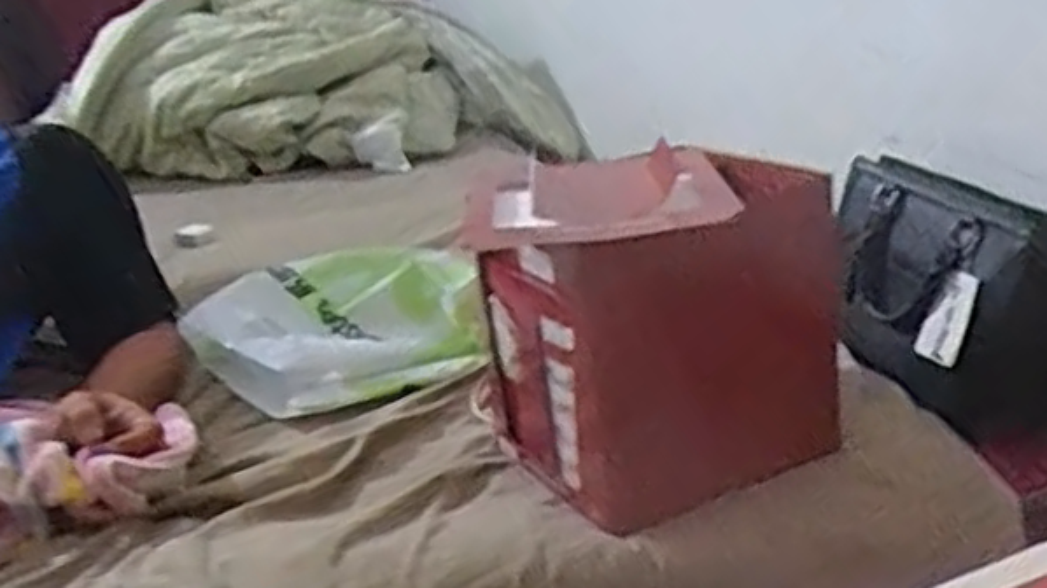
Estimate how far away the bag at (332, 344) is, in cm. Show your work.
Edge pixels: (197, 359), (479, 290)
Real size ≈ 30.1 cm
Size in pixels = sqrt((479 - 197)^2 + (359 - 290)^2) = 290 px
Focal length ≈ 1100 px
Depth = focal length * real size / size in pixels = 1100 * 30.1 / 290 = 114.2 cm
